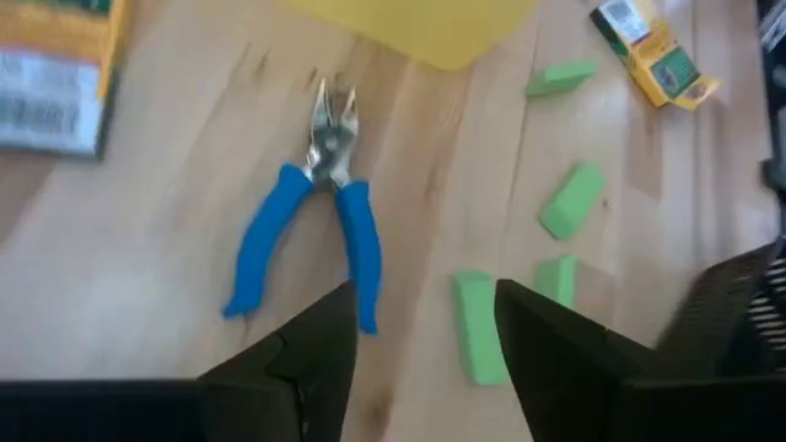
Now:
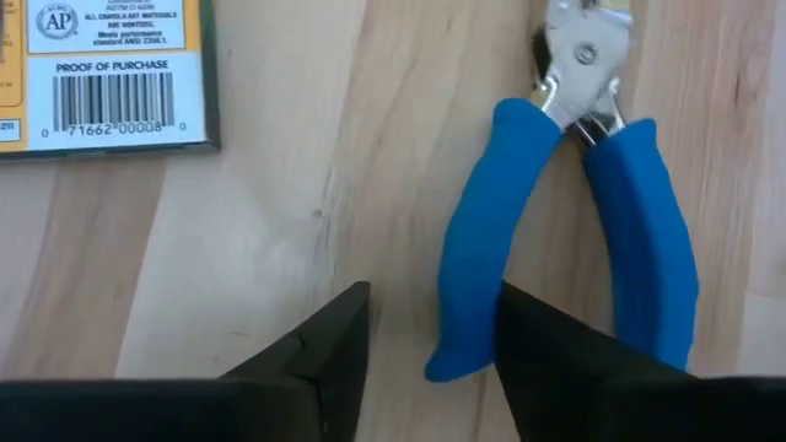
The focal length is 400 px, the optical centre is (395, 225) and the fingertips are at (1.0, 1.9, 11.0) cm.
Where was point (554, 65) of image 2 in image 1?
[312, 149]
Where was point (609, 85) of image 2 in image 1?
[344, 163]
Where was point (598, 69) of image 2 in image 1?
[340, 159]
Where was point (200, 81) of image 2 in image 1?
[99, 119]
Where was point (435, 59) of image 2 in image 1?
[255, 135]
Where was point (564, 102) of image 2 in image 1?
[317, 169]
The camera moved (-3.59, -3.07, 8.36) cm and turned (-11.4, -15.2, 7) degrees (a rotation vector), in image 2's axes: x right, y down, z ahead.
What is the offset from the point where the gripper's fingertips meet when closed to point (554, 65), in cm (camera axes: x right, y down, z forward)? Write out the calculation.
Same point in image 1: (312, 149)
Lens distortion: small
With the camera's turn undone = (312, 149) rotated by (11.4, 15.2, -7) degrees = (404, 69)
Shift in x = 404 − 554 = -150 px
Pixels from centre = 404 − 395 = 9 px
Depth = (focal length × move right − pixels from centre × move ahead) ÷ shift = (400 × (-3.59) − 9 × 8.36) ÷ (-150) = (-1436 − 75.24) ÷ (-150) = -1511.24 ÷ (-150) = 10.1 cm
Right of the camera = (x − centre x) × depth ÷ focal length = (554 − 395) × 10.1 ÷ 400 = 4.0 cm
Down from the camera = (y − centre y) × depth ÷ focal length = (65 − 225) × 10.1 ÷ 400 = -4.0 cm
From the fingertips = (right, down, depth) − fingertips = (4.0, -4.0, 10.1) − (1.0, 1.9, 11.0) = (3.0, -5.9, -0.9) cm
Is that point where the fingertips would close? no
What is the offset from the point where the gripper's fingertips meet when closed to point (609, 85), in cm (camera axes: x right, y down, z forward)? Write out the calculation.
Same point in image 1: (344, 163)
Lens distortion: small
With the camera's turn undone = (344, 163) rotated by (11.4, 15.2, -7) degrees = (438, 78)
Shift in x = 438 − 609 = -171 px
Pixels from centre = 438 − 395 = 43 px
Depth = (focal length × move right − pixels from centre × move ahead) ÷ shift = (400 × (-3.59) − 43 × 8.36) ÷ (-171) = (-1436 − 359.48) ÷ (-171) = -1795.48 ÷ (-171) = 10.5 cm
Right of the camera = (x − centre x) × depth ÷ focal length = (609 − 395) × 10.5 ÷ 400 = 5.6 cm
Down from the camera = (y − centre y) × depth ÷ focal length = (85 − 225) × 10.5 ÷ 400 = -3.7 cm
From the fingertips = (right, down, depth) − fingertips = (5.6, -3.7, 10.5) − (1.0, 1.9, 11.0) = (4.6, -5.6, -0.5) cm
Is that point where the fingertips would close? no
